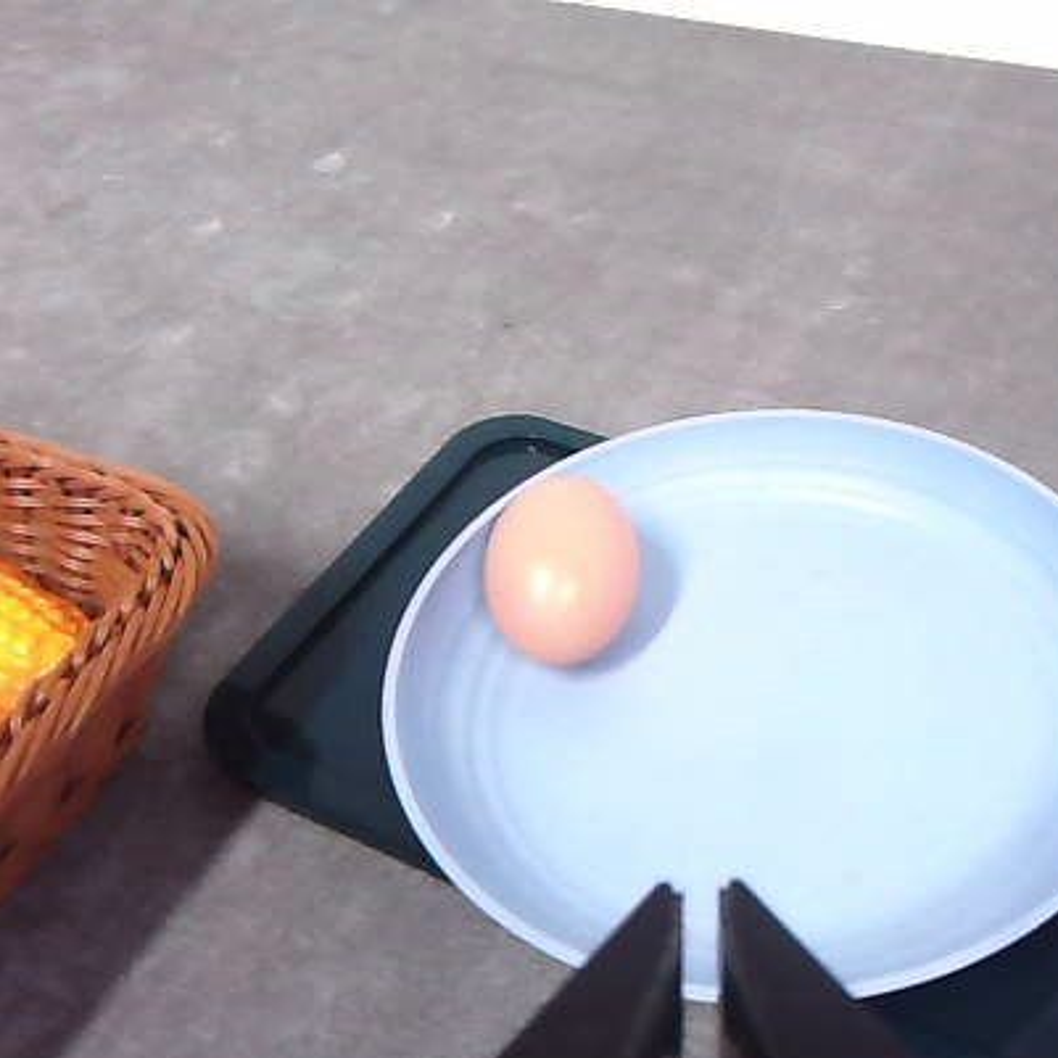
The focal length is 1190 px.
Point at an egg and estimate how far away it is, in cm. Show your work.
Pixel: (563, 542)
Endpoints: (561, 476), (561, 663)
Apparent span = 663 - 476 = 187 px
Actual span ≈ 5.3 cm
Depth = focal length × actual span / apparent span = 1190 × 5.3 / 187 = 33.7 cm
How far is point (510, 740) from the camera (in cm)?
31.9
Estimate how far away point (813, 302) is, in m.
0.466
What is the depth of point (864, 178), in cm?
52.8
